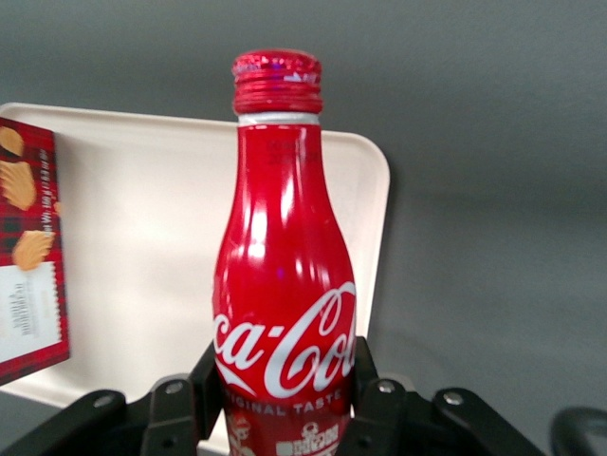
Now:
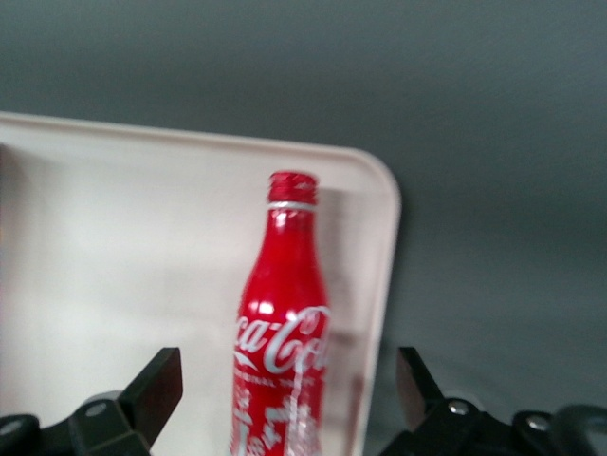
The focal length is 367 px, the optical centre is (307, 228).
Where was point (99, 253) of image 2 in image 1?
[145, 221]
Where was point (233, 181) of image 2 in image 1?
hidden
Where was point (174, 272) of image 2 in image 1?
[210, 234]
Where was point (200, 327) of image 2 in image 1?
hidden
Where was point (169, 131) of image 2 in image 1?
[199, 117]
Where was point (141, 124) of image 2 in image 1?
[175, 112]
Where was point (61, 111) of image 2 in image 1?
[104, 102]
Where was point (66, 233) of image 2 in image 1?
[116, 206]
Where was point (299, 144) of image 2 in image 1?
hidden
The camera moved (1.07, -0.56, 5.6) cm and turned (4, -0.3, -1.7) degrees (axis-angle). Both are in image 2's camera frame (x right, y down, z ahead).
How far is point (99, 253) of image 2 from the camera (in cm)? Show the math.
Match in image 1: (145, 221)
Lens distortion: small
With the camera's turn undone = (145, 221) rotated by (-4, 0.3, 1.7) degrees = (147, 242)
Disparity in x = 147 − 99 = 48 px
Pixels from centre = 147 − 307 = -160 px
Depth = (focal length × move right − pixels from centre × move ahead) / disparity = (367 × 1.07 − (-160) × 5.6) / 48 = (392.69 − (-896)) / 48 = 1288.69 / 48 = 26.8 cm
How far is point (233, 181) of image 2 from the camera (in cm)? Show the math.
Match in image 1: hidden, so can't triangulate
Depth ≈ 25.0 cm
